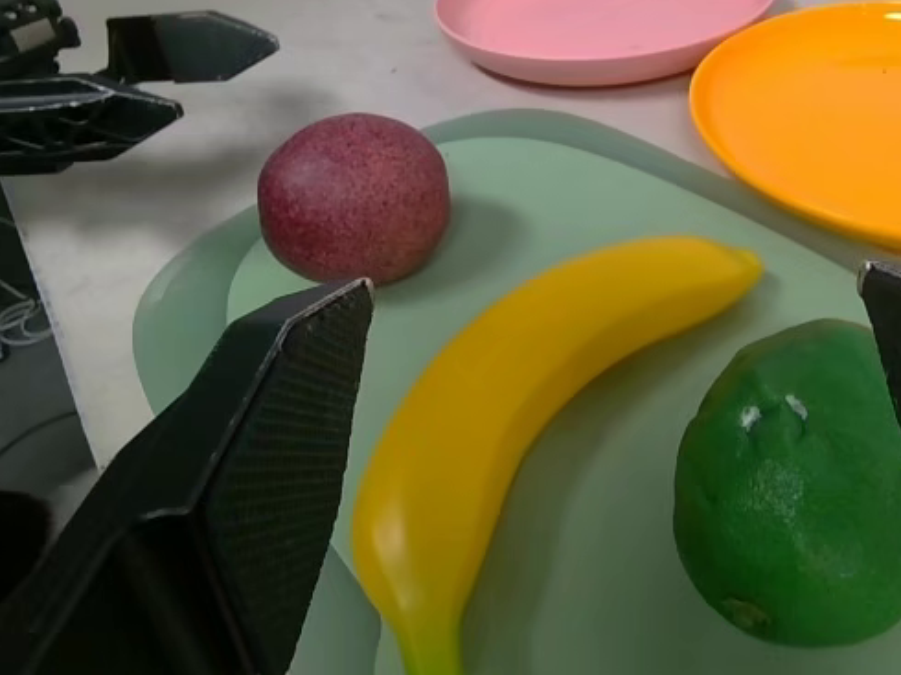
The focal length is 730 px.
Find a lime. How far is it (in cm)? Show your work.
Pixel: (800, 486)
Edges: (744, 348), (842, 645)
Span in pixels = √((842 - 744)² + (645 - 348)²) = 313 px
Actual span ≈ 6.0 cm
Distance from the camera = focal length · actual span / span in pixels = 730 · 6.0 / 313 = 14.0 cm
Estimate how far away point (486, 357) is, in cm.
19.5
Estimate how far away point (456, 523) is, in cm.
16.4
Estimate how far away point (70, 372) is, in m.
0.249
